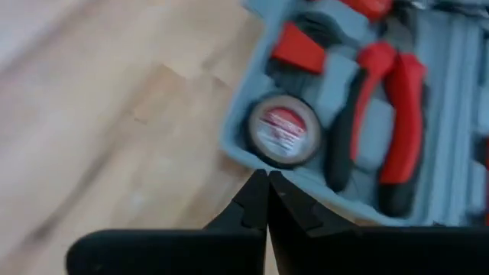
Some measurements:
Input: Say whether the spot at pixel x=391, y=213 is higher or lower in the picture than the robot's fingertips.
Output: lower
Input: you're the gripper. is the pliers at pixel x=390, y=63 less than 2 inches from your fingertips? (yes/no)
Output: no
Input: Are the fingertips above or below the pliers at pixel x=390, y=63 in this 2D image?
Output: below
